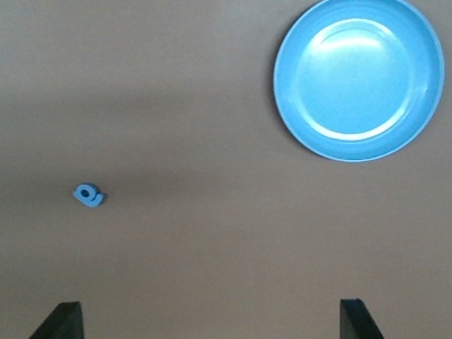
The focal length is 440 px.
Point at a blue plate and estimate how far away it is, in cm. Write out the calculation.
Pixel: (360, 62)
Edge pixels: (274, 76), (443, 76)
Apparent size = 443 − 274 = 169 px
Physical size ≈ 19.7 cm
Depth = focal length × physical size / apparent size = 440 × 19.7 / 169 = 51.3 cm
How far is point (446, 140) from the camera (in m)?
0.545
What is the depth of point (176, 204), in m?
0.556
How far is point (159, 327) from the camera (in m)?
0.598
